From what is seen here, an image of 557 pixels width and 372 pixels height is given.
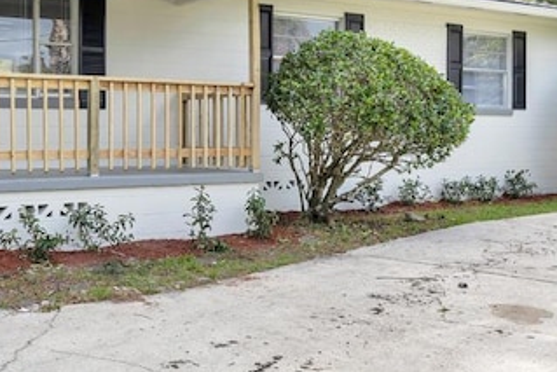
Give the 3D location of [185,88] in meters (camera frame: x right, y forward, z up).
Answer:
(-0.99, 7.85, 1.04)

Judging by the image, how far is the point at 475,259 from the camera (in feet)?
23.0

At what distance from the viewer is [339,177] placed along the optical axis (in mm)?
8484

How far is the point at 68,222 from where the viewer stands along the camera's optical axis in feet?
22.2

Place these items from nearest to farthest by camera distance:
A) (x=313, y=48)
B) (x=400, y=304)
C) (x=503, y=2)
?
(x=400, y=304) → (x=313, y=48) → (x=503, y=2)

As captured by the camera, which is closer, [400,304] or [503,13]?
[400,304]

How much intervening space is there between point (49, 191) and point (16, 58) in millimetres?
2329

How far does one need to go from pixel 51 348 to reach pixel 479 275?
365 centimetres

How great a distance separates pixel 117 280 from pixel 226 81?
4440mm

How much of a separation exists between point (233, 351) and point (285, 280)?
1.91 metres

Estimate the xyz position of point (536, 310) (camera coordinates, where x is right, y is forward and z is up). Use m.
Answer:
(1.70, 5.28, -0.82)

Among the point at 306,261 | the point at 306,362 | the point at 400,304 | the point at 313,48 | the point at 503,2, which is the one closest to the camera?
the point at 306,362

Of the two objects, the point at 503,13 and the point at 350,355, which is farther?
the point at 503,13

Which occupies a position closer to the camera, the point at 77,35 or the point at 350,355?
the point at 350,355

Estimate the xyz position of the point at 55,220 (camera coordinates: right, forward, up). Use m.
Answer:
(-2.07, 6.72, -0.33)

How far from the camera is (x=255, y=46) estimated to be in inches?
317

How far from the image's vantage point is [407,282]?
6071mm

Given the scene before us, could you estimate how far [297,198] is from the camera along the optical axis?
32.8 feet

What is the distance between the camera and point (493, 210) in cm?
1045

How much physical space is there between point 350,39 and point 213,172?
80.2 inches

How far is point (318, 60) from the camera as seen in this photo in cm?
798

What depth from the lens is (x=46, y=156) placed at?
22.3 feet

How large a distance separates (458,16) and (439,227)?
4.34 metres
